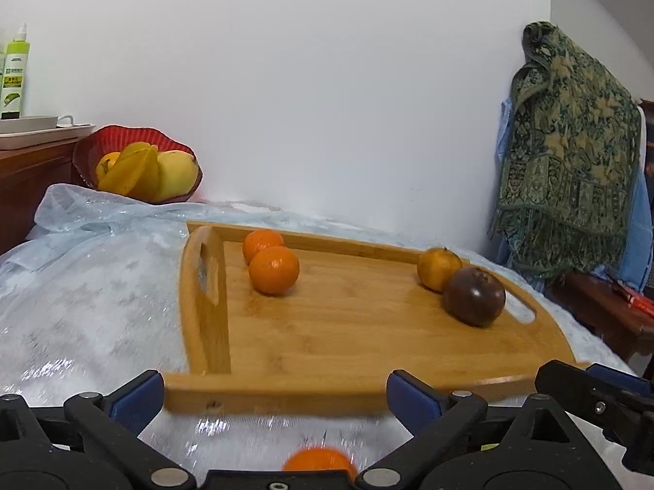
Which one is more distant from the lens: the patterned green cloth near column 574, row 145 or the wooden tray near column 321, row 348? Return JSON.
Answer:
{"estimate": "patterned green cloth"}
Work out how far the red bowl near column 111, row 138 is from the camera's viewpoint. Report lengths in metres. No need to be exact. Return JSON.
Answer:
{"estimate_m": 0.55}
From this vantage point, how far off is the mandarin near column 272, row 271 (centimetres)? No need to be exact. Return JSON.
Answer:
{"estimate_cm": 29}
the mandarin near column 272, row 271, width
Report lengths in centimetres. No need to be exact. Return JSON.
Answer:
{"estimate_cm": 4}
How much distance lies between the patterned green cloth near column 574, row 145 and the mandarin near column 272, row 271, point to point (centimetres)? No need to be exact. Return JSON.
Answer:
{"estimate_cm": 89}
